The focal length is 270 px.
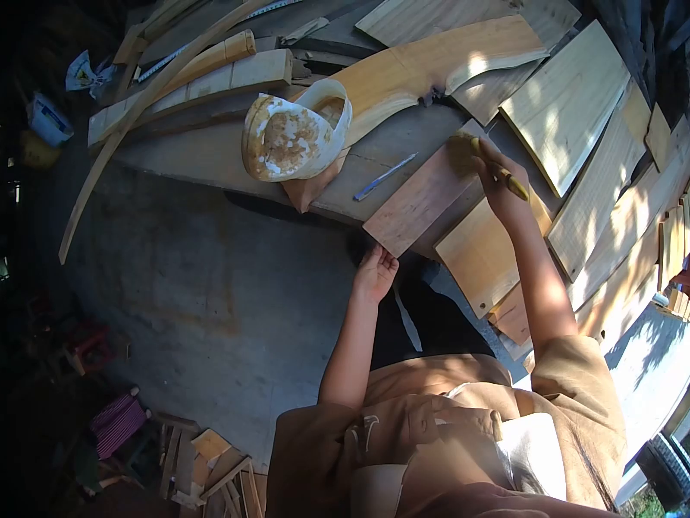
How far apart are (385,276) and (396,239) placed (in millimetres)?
82

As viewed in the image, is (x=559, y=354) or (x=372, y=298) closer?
(x=559, y=354)

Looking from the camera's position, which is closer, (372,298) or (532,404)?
(532,404)

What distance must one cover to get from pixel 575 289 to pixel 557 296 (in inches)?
13.14

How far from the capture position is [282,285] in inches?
49.61

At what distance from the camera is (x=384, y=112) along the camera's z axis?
38.1 centimetres

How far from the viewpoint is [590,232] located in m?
0.397

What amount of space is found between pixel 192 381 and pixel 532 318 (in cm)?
194.2

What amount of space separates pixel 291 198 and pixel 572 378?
48.6cm

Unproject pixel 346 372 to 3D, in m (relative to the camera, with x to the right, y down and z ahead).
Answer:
(0.000, 0.185, 0.404)

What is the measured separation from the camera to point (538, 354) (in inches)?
11.00

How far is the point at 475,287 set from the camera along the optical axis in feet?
1.500

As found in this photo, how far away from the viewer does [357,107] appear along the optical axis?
0.381m

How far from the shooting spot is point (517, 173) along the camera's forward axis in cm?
26.6

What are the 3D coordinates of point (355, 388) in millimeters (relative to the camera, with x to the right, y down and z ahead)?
(14, 207, 391)

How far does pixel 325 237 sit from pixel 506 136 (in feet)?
2.859

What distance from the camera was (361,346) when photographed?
43.0cm

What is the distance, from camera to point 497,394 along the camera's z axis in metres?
0.243

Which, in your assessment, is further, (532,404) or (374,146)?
(374,146)

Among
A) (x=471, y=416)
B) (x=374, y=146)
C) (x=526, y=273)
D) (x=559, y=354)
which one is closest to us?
(x=471, y=416)

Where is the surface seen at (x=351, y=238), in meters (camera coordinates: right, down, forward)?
(0.028, -0.086, 1.145)

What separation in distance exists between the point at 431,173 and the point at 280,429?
0.461 metres

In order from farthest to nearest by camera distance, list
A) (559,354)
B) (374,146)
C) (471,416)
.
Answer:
(374,146), (559,354), (471,416)
